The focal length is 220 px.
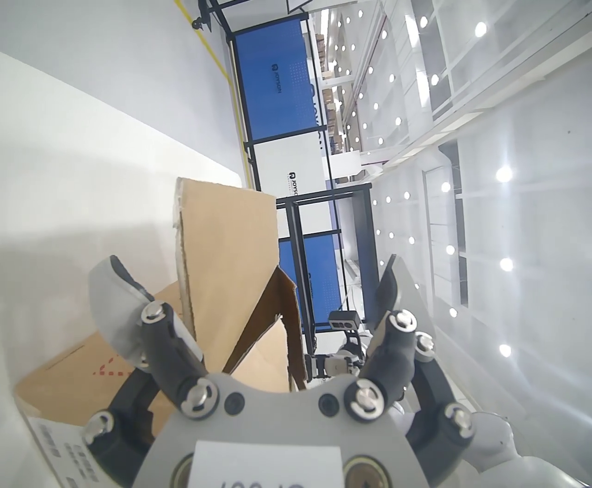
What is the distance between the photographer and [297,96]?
2.919 m

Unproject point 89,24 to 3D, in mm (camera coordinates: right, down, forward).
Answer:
(-903, -1048, 890)

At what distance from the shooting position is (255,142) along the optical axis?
3.088 metres

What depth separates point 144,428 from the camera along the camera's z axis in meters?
0.072

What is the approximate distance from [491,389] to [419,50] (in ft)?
21.447

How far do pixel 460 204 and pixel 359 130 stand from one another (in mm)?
3625

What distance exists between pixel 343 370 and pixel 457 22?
18.063 ft

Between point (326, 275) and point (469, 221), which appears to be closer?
point (326, 275)

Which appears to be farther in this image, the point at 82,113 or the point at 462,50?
the point at 462,50

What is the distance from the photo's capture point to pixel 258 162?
10.267 ft

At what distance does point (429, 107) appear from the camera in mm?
4199

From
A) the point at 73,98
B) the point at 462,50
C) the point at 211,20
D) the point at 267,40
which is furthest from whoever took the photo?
the point at 462,50

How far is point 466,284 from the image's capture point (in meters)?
4.398

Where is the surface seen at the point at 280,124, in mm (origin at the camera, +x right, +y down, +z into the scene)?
(-39, -1700, 3009)

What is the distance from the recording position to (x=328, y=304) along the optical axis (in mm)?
3251

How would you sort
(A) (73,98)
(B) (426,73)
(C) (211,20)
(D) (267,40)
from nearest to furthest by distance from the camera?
(A) (73,98) → (C) (211,20) → (D) (267,40) → (B) (426,73)

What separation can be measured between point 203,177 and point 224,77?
9.717ft

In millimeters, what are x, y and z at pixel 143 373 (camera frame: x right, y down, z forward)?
(-55, 49, 84)

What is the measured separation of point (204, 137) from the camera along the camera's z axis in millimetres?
1967

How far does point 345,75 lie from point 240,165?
4.924m

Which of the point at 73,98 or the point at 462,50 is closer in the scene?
the point at 73,98

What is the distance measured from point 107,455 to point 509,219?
5.201 meters

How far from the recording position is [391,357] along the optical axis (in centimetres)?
6.5
